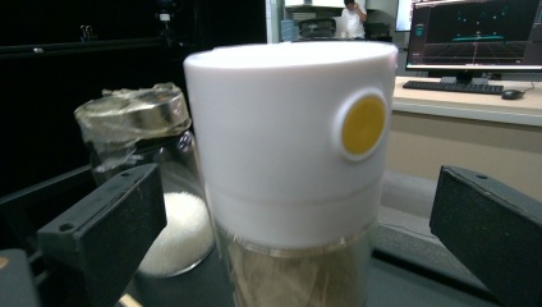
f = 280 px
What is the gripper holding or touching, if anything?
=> Nothing; its fingers are open
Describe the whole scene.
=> A clear container with a white top and a round yellow spot stands close to the camera between two dark gripper fingers. Behind it on the left is a glass jar of white grains with a crinkled clear covering over its top. In the background there is a desk with a screen, keyboard and mouse, and a person farther back.
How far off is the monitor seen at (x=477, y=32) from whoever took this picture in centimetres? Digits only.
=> 141.2
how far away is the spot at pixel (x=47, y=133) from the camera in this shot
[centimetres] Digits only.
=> 101.7
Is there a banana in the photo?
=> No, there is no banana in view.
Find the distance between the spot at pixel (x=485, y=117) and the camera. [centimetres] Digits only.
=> 116.8
